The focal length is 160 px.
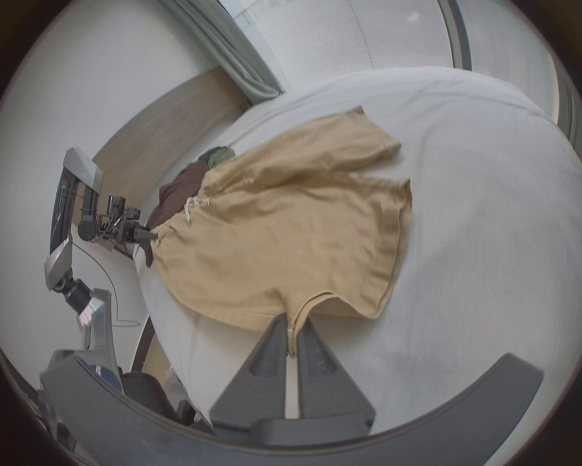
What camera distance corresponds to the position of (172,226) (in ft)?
1.027

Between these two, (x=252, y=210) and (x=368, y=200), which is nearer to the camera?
(x=368, y=200)

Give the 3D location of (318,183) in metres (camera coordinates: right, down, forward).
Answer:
(0.041, -0.072, 0.217)

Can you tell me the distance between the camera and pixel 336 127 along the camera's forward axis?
279mm

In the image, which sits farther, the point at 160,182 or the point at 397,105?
the point at 160,182

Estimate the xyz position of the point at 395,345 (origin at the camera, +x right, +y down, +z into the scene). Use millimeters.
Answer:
(82, 88, 92)

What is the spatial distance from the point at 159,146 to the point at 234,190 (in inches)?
34.70

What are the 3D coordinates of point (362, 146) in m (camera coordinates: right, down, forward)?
(0.100, -0.119, 0.189)

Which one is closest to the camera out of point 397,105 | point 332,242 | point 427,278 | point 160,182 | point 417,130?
point 427,278

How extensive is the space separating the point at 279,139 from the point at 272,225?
219 mm

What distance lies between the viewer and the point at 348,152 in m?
0.195

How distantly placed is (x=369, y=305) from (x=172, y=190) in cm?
63.4

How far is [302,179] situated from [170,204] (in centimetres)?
46.1

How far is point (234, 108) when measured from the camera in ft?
3.362

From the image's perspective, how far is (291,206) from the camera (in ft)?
0.735

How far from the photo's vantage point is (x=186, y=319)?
0.204 meters

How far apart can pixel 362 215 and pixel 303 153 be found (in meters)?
0.134

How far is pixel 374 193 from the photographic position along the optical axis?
0.167 metres

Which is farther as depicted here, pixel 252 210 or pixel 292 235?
pixel 252 210

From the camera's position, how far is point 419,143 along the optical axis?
176 millimetres

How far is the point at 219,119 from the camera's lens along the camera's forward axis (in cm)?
96.1

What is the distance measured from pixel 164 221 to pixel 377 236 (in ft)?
1.786

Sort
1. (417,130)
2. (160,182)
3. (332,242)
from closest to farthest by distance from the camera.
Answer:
(332,242)
(417,130)
(160,182)
